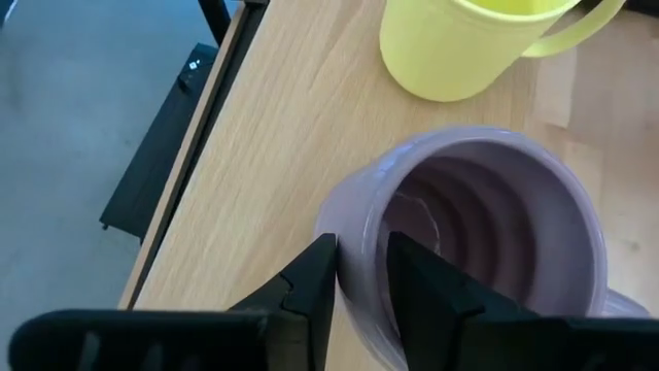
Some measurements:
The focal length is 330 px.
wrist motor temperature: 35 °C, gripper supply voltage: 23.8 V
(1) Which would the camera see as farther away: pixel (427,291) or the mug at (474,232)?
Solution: The mug at (474,232)
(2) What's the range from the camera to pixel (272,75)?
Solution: 22.6cm
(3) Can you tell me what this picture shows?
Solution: A black gripper has its fingers on either side of the rim of a lilac mug on a light wooden table, with a yellow mug nearby and a grey floor to the left.
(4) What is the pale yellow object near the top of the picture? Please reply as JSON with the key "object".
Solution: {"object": "mug"}
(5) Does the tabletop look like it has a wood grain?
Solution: Yes, the tabletop has a light wood grain.
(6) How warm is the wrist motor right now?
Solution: 35 °C
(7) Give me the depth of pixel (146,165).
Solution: 73.3cm
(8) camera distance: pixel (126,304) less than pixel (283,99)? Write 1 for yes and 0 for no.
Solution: 0
